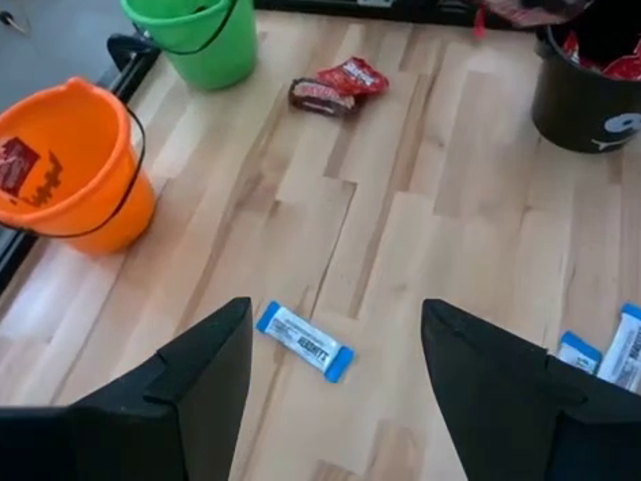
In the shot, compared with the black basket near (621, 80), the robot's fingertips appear lower.
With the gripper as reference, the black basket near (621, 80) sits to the right.
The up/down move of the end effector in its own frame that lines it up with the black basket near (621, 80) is 5.7 cm up.
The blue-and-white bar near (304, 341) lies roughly 31.5 cm from the fingertips.
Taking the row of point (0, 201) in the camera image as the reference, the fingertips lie below it.
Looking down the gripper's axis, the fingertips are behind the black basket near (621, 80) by 30.4 cm.
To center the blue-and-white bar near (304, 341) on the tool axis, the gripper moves 0.5 cm to the left and 17.6 cm down.
